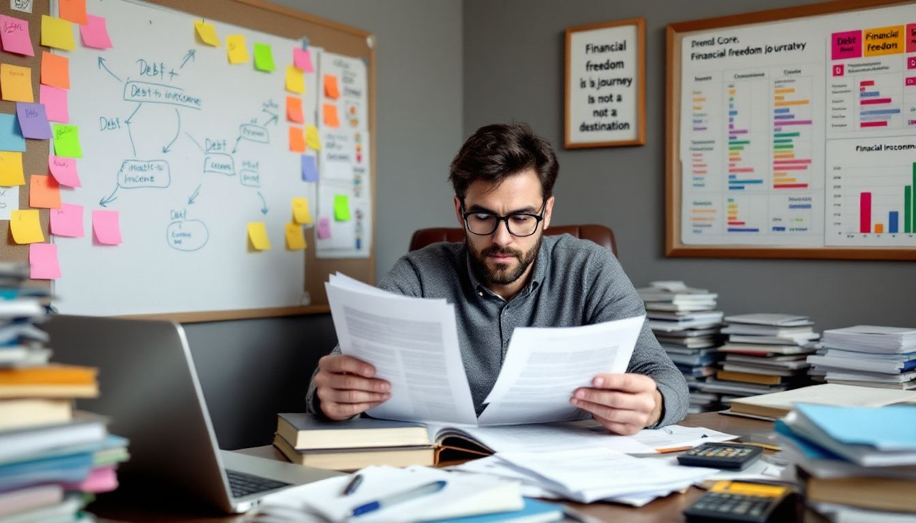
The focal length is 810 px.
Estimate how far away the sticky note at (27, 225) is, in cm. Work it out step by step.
Opposite edges: (9, 227), (41, 227)
Actual size ≈ 7.3 cm
Apparent size = 41 − 9 = 32 px
Depth = focal length × actual size / apparent size = 810 × 7.3 / 32 = 184.8 cm
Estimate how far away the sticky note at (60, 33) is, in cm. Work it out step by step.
Opposite edges: (58, 18), (58, 49)
Actual size ≈ 7.2 cm
Apparent size = 49 − 18 = 31 px
Depth = focal length × actual size / apparent size = 810 × 7.2 / 31 = 188.1 cm
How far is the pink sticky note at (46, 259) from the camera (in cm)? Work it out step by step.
Opposite edges: (44, 243), (44, 280)
Actual size ≈ 8.3 cm
Apparent size = 280 − 243 = 37 px
Depth = focal length × actual size / apparent size = 810 × 8.3 / 37 = 181.7 cm
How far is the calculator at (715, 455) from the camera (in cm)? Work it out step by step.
Opposite edges: (682, 453), (757, 458)
Actual size ≈ 10.3 cm
Apparent size = √((757 − 682)² + (458 − 453)²) = 75 px
Depth = focal length × actual size / apparent size = 810 × 10.3 / 75 = 111.2 cm
